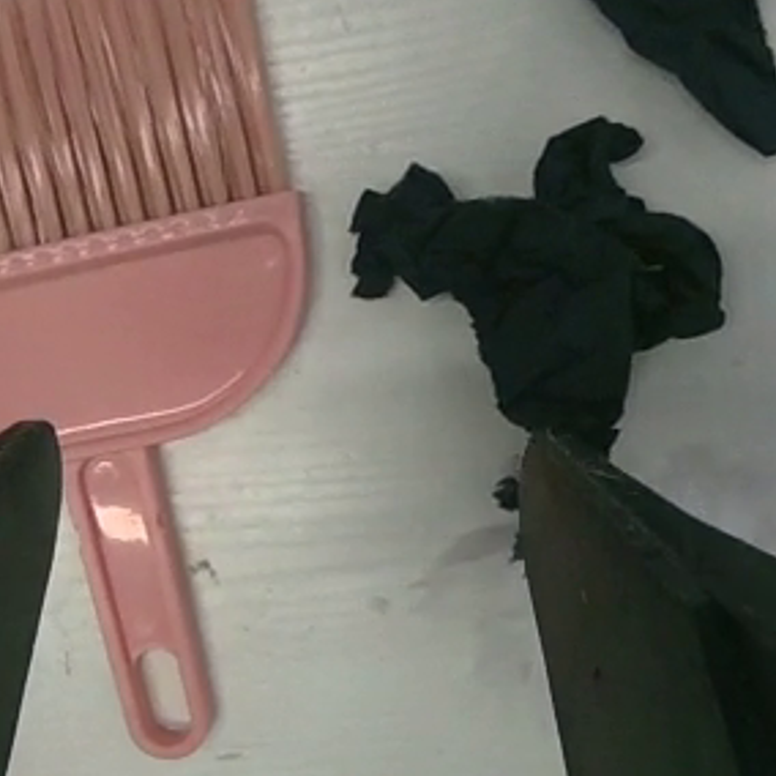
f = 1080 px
If the photo were mistakenly rotated 180 degrees and then flipped left-to-right, which side of centre would the pink brush @ (x=58, y=217) be on, left or right?
Left

Ignoring the half of the frame that the handle @ (x=132, y=553) is missing from, which half remains to look at, right or left?
Left

If detections are sorted by top-left-origin y in ascending order, which comes first, the pink brush @ (x=58, y=217) or the handle @ (x=132, y=553)?
The pink brush

